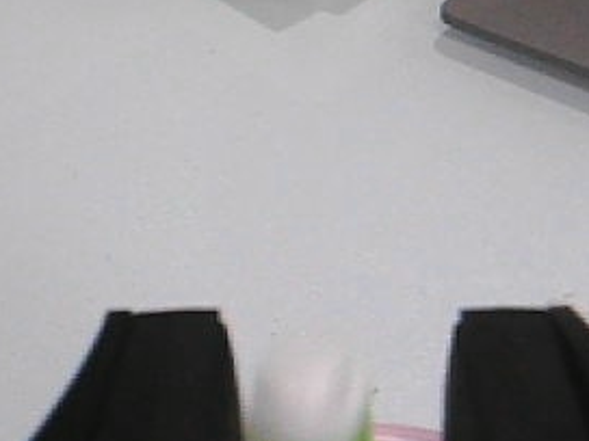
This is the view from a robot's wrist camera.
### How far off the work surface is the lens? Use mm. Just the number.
243

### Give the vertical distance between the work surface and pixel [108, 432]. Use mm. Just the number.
161

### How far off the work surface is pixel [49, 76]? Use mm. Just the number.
0

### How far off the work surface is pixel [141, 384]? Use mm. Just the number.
159

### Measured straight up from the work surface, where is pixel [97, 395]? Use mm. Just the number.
159

